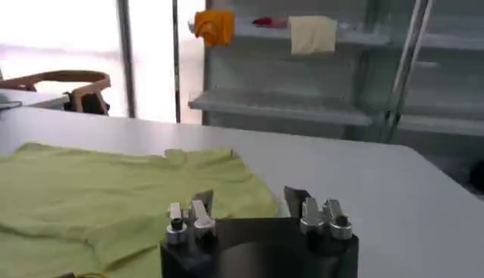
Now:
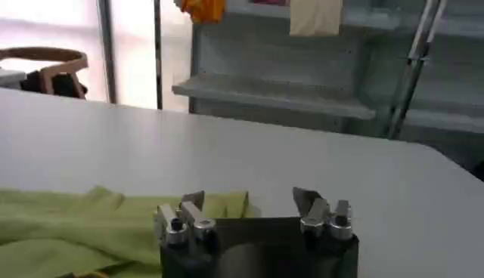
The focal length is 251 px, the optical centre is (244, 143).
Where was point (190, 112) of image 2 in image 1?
[203, 124]
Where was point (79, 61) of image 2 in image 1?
[103, 81]
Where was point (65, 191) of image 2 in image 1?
[130, 181]
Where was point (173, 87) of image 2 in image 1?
[189, 102]
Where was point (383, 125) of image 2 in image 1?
[379, 130]
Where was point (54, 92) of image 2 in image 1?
[83, 109]
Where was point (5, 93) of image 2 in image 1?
[62, 113]
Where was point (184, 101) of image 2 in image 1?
[197, 114]
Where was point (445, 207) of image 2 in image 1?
[407, 189]
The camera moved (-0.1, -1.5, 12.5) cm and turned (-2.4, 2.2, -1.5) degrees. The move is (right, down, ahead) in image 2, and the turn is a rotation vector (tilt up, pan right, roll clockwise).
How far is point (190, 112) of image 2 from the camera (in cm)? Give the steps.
In image 1: (203, 124)
Lens distortion: small
With the camera's turn undone = (203, 124) rotated by (2.4, -2.2, 1.5) degrees = (194, 112)
Disparity in x = 194 − 190 = 4 px, too small to triangulate
Depth ≈ 153.9 cm
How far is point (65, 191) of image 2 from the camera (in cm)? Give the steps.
In image 1: (130, 181)
Lens distortion: small
With the camera's turn undone = (130, 181) rotated by (2.4, -2.2, 1.5) degrees = (118, 168)
Disparity in x = 118 − 65 = 53 px
Pixels from centre = 118 − 244 = -126 px
Depth = (focal length × move right − pixels from centre × move ahead) ÷ disparity = (251 × (-0.1) − (-126) × 12.5) ÷ 53 = (-25.1 − (-1575)) ÷ 53 = 1549.9 ÷ 53 = 29.2 cm
